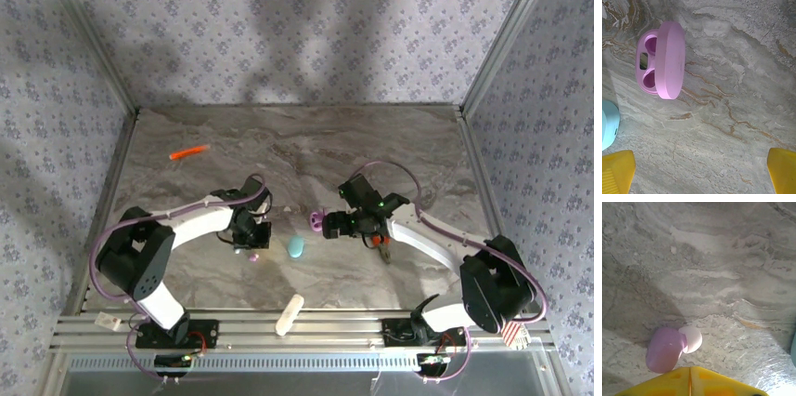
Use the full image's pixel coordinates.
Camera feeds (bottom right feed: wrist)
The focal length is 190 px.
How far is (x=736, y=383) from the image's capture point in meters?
0.07

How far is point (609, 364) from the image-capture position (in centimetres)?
8.5

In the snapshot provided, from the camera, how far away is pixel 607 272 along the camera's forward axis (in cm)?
7.1

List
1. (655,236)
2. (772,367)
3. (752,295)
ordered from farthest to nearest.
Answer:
(772,367) → (752,295) → (655,236)

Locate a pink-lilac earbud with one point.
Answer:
(665, 350)

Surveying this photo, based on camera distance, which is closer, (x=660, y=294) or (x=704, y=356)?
(x=660, y=294)

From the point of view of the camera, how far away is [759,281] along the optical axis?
96 millimetres

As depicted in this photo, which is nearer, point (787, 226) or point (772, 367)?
point (787, 226)

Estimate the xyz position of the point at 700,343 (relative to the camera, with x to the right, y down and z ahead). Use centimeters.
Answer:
(0.1, 2.3, 9.4)

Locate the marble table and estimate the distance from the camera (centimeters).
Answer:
[675,247], 7.6 centimeters

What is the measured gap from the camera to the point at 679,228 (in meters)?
0.07

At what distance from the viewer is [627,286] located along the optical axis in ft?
0.25

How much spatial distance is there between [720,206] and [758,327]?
0.216 feet

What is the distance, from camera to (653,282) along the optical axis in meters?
0.08

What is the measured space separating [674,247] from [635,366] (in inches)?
2.36

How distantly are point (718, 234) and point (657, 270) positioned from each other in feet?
0.10

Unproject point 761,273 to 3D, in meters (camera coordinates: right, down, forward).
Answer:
(0.030, -0.012, 0.094)

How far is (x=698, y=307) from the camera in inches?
3.54

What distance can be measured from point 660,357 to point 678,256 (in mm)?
44
